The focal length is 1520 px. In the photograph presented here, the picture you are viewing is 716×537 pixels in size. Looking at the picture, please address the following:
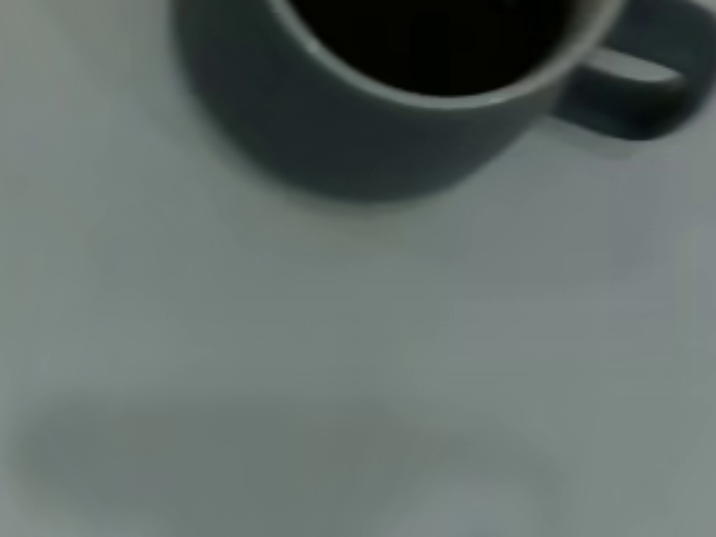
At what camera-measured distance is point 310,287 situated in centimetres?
39.8

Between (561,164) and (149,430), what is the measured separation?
0.133 metres

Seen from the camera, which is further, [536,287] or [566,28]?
[536,287]

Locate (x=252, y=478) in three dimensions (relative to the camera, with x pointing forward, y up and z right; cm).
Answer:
(38.7, -5.4, -2.7)

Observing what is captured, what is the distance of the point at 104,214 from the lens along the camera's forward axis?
386 mm

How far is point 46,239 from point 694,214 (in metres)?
0.176

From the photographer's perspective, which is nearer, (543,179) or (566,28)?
(566,28)

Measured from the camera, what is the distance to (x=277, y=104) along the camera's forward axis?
0.354m

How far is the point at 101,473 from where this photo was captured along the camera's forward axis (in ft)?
1.237

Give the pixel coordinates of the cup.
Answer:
[352, 99]

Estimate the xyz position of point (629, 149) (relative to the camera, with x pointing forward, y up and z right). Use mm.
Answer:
(425, 32, 73)

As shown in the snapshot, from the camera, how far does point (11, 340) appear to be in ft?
1.233

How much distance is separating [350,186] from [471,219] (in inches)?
1.63

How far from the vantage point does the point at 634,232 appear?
1.387 feet

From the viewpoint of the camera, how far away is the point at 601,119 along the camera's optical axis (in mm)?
408

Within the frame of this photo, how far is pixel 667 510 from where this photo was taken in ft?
1.360

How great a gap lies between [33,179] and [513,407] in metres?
0.139

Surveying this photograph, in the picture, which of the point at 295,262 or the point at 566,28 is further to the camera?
the point at 295,262
